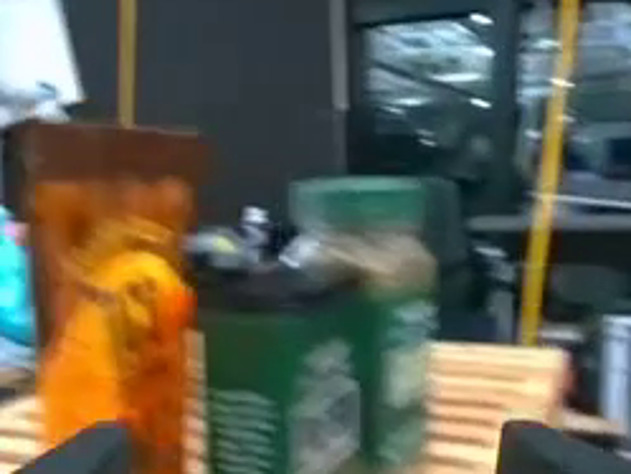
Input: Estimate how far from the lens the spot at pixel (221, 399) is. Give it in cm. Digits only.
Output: 22.3
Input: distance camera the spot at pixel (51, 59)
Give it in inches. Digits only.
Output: 137.0
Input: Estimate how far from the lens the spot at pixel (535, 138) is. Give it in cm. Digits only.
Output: 134.0
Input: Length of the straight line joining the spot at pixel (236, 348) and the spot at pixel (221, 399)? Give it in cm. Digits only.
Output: 1.5
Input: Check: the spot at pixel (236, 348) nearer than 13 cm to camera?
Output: No
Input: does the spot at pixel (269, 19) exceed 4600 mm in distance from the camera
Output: No
